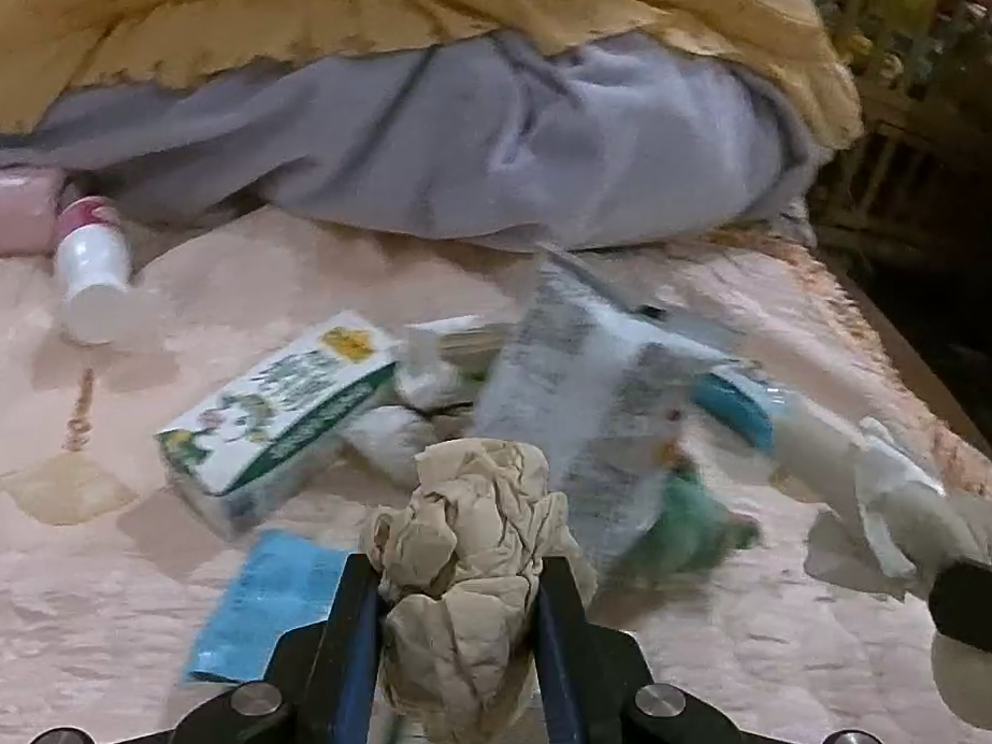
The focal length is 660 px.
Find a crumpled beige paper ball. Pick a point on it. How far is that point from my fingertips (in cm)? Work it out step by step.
Where the fingertips would meet: at (453, 591), depth ≈ 13.1 cm
Crumpled beige paper ball: at (465, 568), depth ≈ 10.7 cm
Ahead = object depth - fingertip depth = 10.7 - 13.1 = -2.4 cm
Right of the fingertips ≈ 0.2 cm
Down from the fingertips ≈ -1.0 cm
Straight-line distance = sqrt(ahead^2 + right^2 + down^2) = sqrt((-2.4)^2 + 0.2^2 + (-1.0)^2) = 2.6 cm
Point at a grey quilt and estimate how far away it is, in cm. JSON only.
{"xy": [465, 148], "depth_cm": 35.8}
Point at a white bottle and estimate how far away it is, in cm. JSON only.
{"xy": [95, 272], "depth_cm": 31.5}
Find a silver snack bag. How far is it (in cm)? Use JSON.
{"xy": [594, 406], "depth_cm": 22.9}
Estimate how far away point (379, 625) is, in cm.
11.0
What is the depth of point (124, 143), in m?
0.363
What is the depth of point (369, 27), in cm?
34.6
